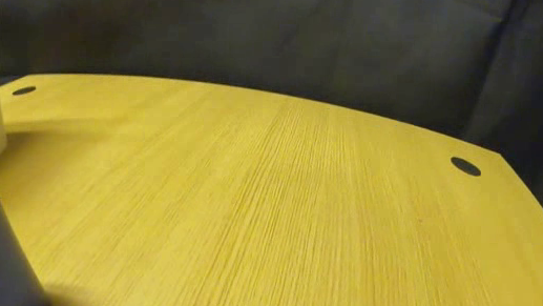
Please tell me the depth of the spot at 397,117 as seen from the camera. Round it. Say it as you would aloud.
seventy-one centimetres
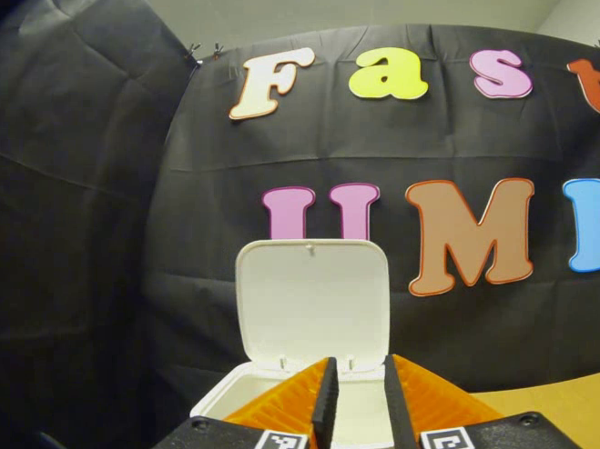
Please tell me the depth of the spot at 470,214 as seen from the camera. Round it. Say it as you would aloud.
sixty-one centimetres
